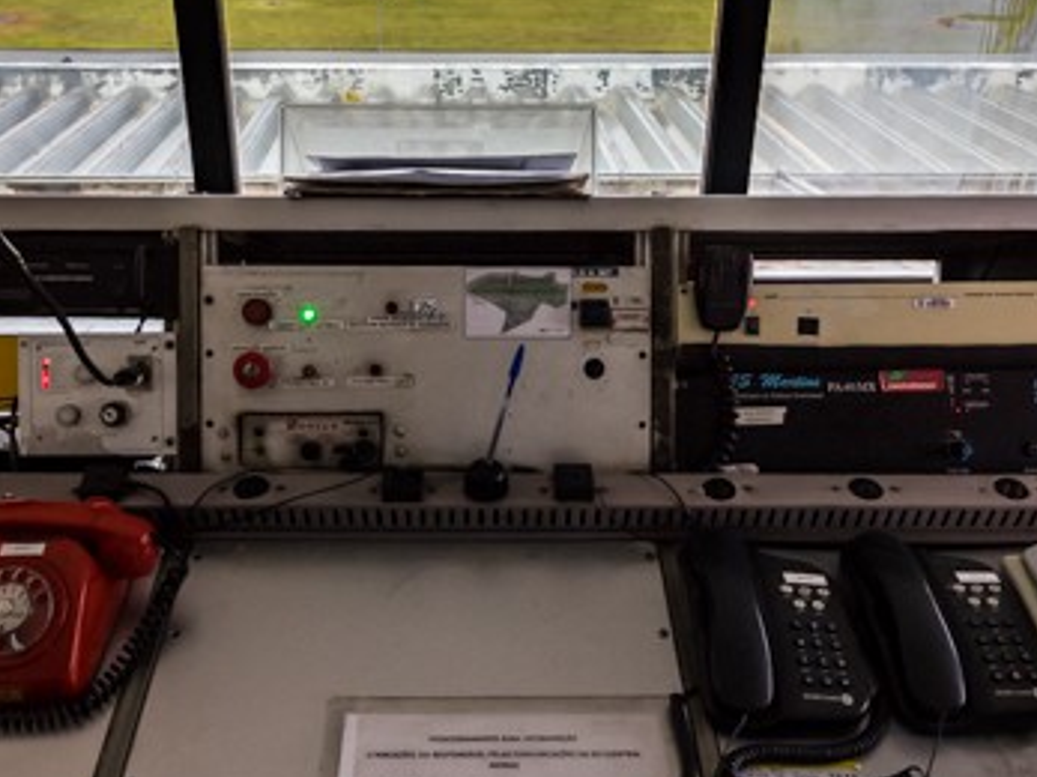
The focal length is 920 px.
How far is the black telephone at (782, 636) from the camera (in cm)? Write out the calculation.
Edge pixels: (745, 540), (745, 736)
Actual size parallel to the image plane: about 20.0 cm
Apparent size = 736 - 540 = 196 px
Distance = focal length * actual size / apparent size = 920 * 20.0 / 196 = 93.9 cm
